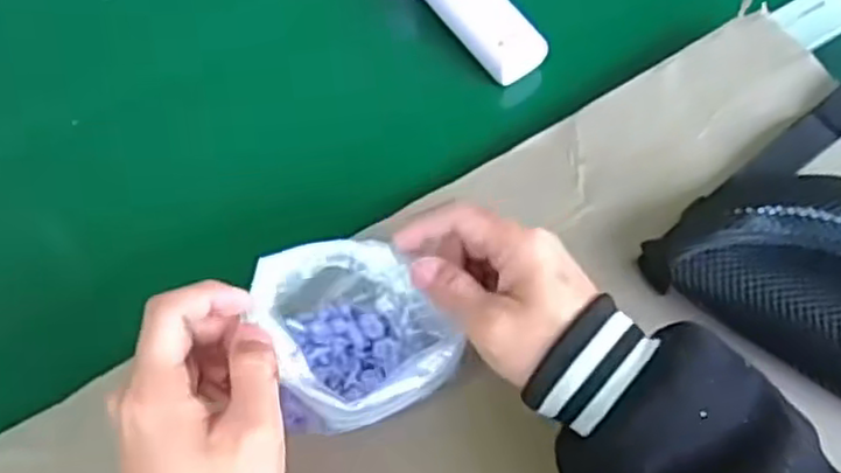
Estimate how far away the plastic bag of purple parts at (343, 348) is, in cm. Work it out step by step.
Endpoints: (281, 400), (465, 341)
Physical size ≈ 10.0 cm
Size in the image = √((465 - 281)² + (400 - 341)²) = 193 px
Focal length ≈ 820 px
Depth = focal length × physical size / size in the image = 820 × 10.0 / 193 = 42.5 cm
